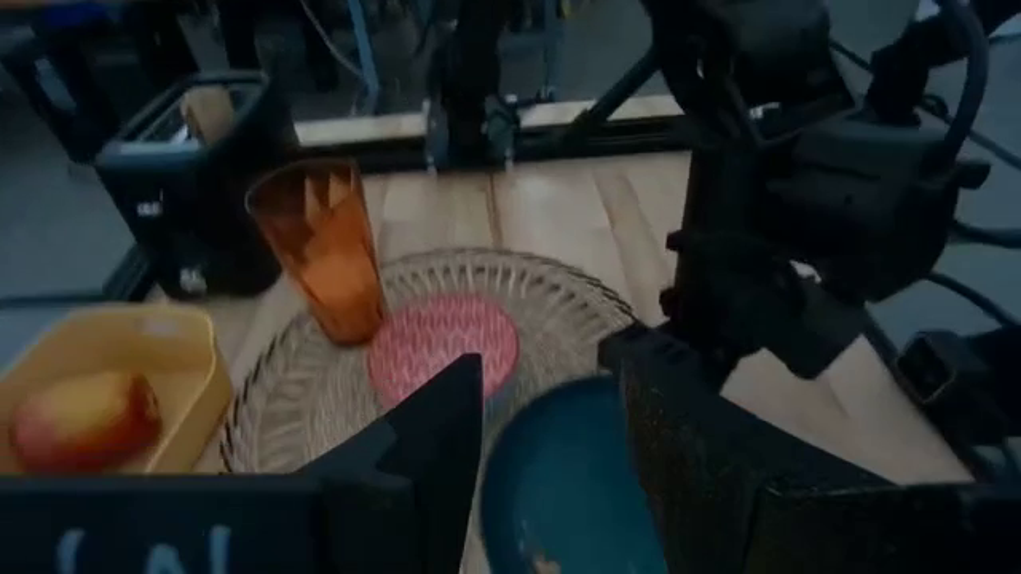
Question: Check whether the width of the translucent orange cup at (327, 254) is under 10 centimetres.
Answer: yes

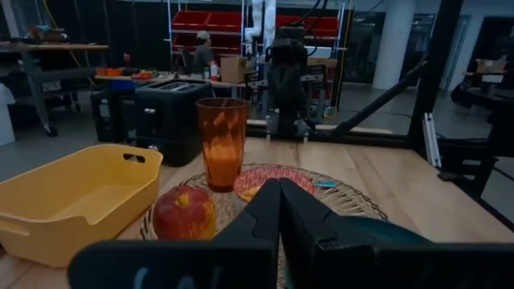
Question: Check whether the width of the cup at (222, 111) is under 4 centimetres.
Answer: no

